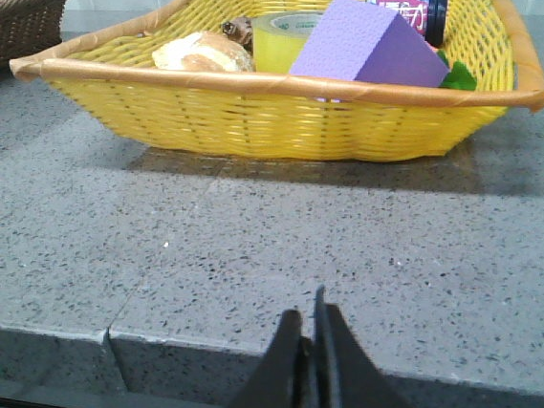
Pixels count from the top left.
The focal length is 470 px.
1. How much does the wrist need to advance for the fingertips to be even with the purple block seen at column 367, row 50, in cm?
17.1cm.
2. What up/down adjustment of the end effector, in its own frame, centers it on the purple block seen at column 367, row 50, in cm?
Up 6.5cm.
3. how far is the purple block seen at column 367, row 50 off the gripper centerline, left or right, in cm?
Right 3.0cm.
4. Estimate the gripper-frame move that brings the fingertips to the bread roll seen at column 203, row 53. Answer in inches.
Left 2.9in; up 2.4in; forward 9.8in.
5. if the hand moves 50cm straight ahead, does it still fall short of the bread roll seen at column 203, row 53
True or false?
False.
